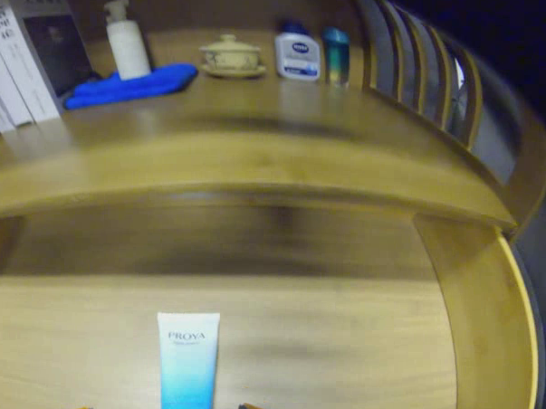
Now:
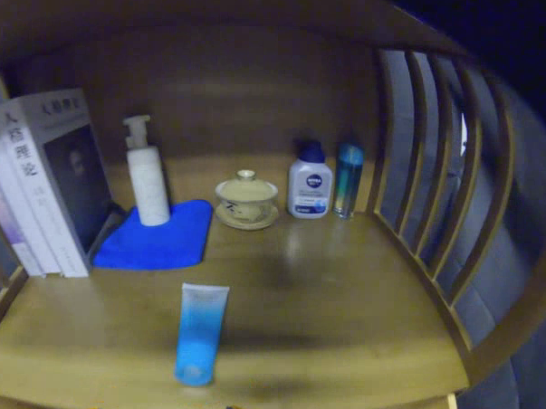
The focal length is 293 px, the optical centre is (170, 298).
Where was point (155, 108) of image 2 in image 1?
out of view
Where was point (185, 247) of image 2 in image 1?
[164, 79]
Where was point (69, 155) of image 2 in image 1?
[47, 28]
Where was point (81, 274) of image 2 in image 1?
[51, 115]
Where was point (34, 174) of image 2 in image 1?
[12, 36]
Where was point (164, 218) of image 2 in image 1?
[144, 72]
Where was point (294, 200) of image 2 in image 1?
[282, 63]
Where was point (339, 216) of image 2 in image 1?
[333, 85]
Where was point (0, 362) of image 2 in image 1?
out of view
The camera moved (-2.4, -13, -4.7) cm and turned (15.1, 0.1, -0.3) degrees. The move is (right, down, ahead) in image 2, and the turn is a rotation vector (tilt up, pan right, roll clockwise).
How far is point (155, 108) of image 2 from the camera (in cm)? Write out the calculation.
Same point in image 1: out of view, so can't triangulate
Depth by eye ≈ 30.3 cm
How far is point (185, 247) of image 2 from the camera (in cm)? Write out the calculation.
Same point in image 1: (164, 79)
Lens distortion: too large to triangulate
Depth by eye ≈ 34.7 cm
